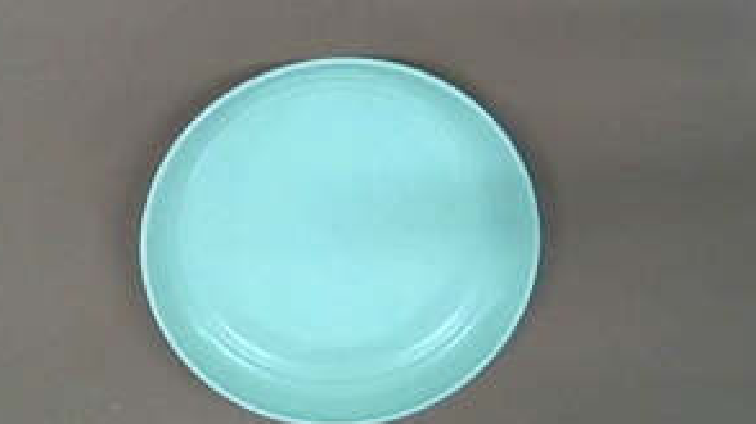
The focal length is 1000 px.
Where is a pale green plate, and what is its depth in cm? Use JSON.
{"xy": [340, 242], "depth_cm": 51.6}
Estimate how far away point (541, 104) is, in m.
0.503
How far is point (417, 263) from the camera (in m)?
0.521
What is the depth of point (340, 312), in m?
0.527
